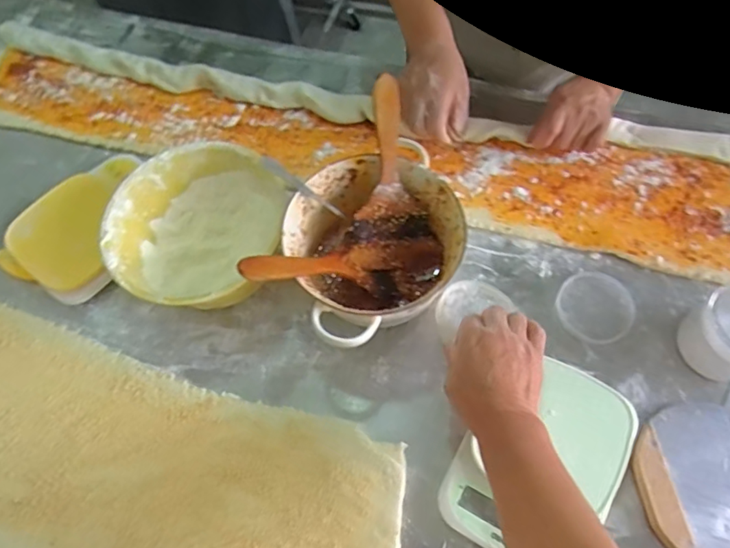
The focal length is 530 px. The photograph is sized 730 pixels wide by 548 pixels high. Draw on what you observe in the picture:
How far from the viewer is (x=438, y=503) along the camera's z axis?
52.4 centimetres

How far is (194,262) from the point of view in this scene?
0.665 metres

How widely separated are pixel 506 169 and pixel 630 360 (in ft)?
0.907

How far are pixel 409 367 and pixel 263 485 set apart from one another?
0.196m

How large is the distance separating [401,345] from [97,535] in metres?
0.365

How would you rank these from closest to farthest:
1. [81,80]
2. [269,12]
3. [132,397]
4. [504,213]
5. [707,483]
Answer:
[707,483] → [132,397] → [504,213] → [81,80] → [269,12]

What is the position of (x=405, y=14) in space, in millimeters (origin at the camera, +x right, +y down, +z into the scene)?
(50, -322, 663)

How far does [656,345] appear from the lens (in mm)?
586

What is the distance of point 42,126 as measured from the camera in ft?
2.593

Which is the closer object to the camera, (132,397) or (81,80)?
(132,397)

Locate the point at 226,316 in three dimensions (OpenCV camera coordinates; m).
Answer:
(-0.165, 0.051, 0.647)

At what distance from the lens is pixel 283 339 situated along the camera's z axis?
62.7cm

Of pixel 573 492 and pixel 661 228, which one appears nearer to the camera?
pixel 573 492

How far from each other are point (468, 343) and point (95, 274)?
17.69 inches

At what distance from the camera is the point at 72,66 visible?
837 millimetres

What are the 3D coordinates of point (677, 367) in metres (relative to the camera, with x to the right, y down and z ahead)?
(0.342, 0.102, 0.573)

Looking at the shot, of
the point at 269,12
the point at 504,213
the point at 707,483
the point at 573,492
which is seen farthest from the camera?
the point at 269,12

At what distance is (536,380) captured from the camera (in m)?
0.493

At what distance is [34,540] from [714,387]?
718mm

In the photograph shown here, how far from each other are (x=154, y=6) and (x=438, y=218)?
4.313ft

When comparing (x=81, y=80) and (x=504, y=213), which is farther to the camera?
(x=81, y=80)

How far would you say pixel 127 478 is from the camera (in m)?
0.565

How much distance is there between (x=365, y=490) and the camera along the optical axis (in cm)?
53.7
